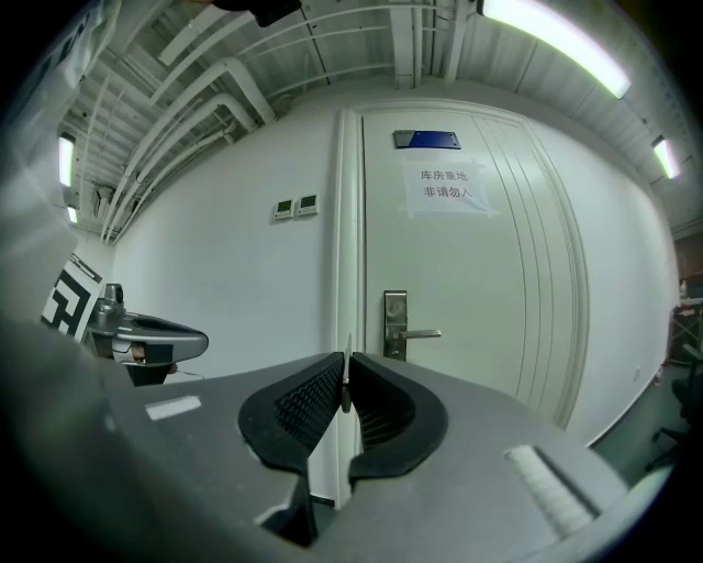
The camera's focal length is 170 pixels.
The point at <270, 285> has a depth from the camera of 595 mm.
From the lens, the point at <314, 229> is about 585 mm away.
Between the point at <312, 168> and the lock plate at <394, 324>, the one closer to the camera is the lock plate at <394, 324>.
